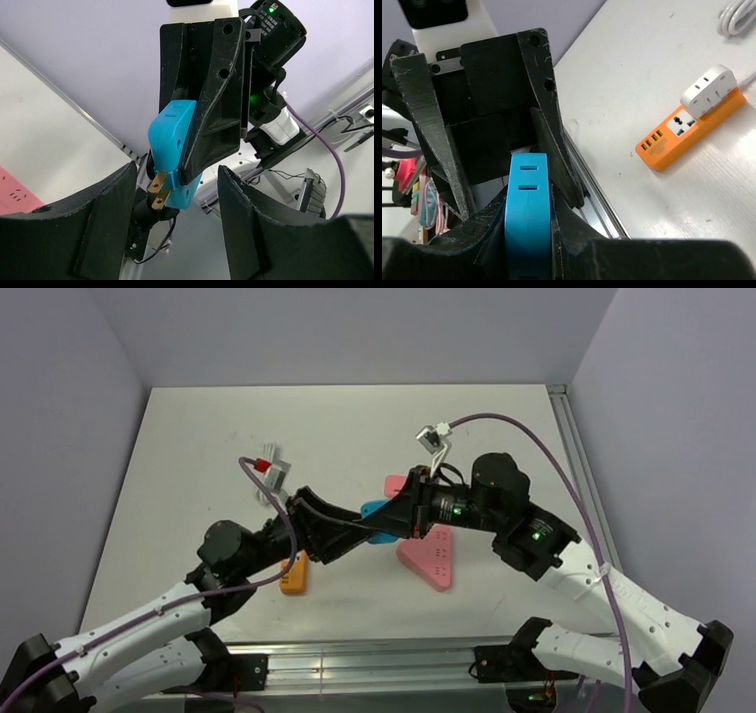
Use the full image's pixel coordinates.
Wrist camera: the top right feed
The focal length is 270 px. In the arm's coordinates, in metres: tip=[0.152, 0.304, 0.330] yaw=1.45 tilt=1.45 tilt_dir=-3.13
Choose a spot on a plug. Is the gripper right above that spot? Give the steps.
Plug: pixel (530, 234)
Where the gripper would land: (725, 257)
Offset right in the image ≈ 0.034 m (as if seen from straight overhead; perspective puts the point's pixel left of the landing spot)
Offset up in the image ≈ -0.035 m (as if seen from straight overhead; perspective puts the point's pixel above the landing spot)
Image right, in the arm's axes = (cos(yaw), sin(yaw)) = (cos(1.45), sin(1.45)) = (0.121, 0.993)
Image up, in the arm's axes = (-sin(yaw), cos(yaw)) = (-0.993, 0.121)
Move = offset right × image right + offset up × image up = 0.034 × (0.121, 0.993) + (-0.035) × (-0.993, 0.121) = (0.039, 0.030) m
Goal = tip + move = (0.152, 0.304) + (0.039, 0.030) = (0.191, 0.334) m
Distance to move = √(0.039² + 0.030²) = 0.049 m
Lined up (within 0.02 m)? 0.049 ≥ 0.02, so no
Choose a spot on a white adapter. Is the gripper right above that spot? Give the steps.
White adapter: pixel (708, 89)
Where the gripper would land: (725, 257)
Offset right in the image ≈ 0.060 m (as if seen from straight overhead; perspective puts the point's pixel left of the landing spot)
Offset up in the image ≈ 0.185 m
Image right, in the arm's axes = (cos(yaw), sin(yaw)) = (cos(1.45), sin(1.45)) = (0.121, 0.993)
Image up, in the arm's axes = (-sin(yaw), cos(yaw)) = (-0.993, 0.121)
Move = offset right × image right + offset up × image up = 0.060 × (0.121, 0.993) + 0.185 × (-0.993, 0.121) = (-0.176, 0.082) m
Goal = tip + move = (0.152, 0.304) + (-0.176, 0.082) = (-0.024, 0.386) m
Distance to move = √((-0.176)² + 0.082²) = 0.194 m
Lined up (within 0.02 m)? 0.194 ≥ 0.02, so no
